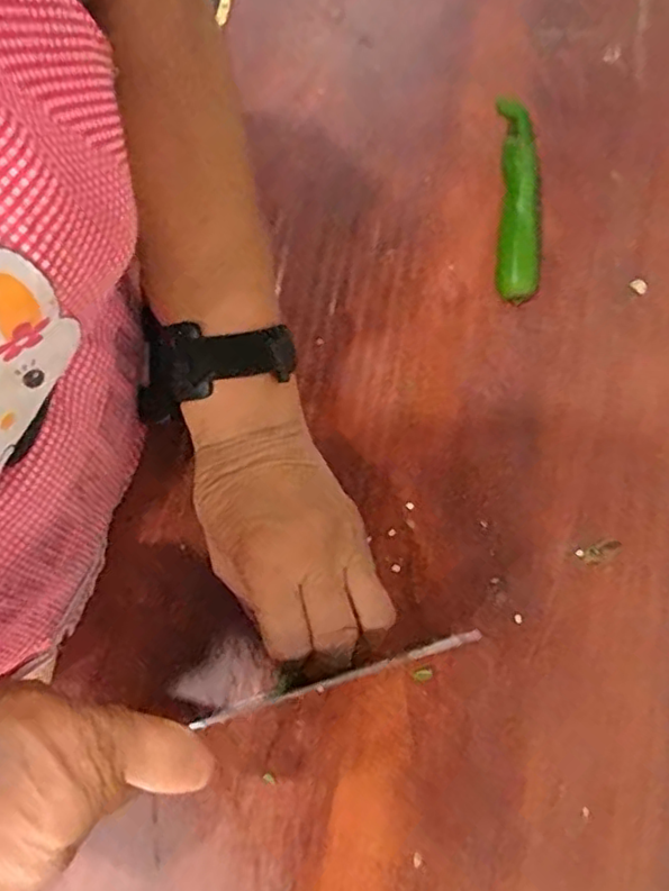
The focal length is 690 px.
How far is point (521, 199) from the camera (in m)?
0.382
